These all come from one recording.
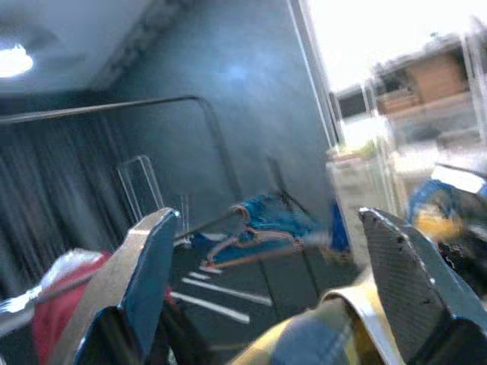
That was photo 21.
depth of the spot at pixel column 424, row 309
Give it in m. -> It's 0.072 m away.
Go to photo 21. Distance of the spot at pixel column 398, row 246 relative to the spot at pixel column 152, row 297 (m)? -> The distance is about 0.067 m.
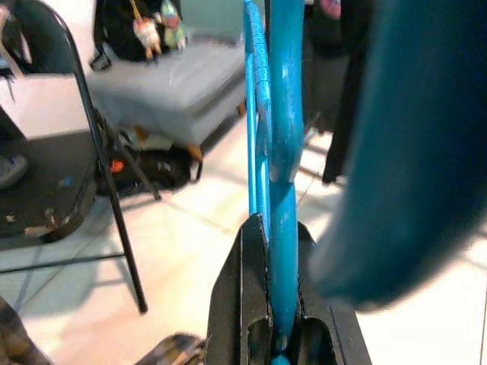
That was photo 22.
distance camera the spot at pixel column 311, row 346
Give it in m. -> It's 0.067 m away.
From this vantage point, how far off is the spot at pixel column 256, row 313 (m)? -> The camera is 0.066 m from the spot at pixel column 256, row 313.
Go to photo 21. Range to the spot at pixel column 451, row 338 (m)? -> Estimated at 0.066 m.
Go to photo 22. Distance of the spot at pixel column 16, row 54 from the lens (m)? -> It's 0.698 m away.
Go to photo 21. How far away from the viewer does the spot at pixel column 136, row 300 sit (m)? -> Roughly 0.071 m.
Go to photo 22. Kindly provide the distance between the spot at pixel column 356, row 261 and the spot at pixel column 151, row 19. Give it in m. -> 1.290 m or so.
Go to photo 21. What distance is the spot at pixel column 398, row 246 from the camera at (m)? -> Close to 0.084 m.
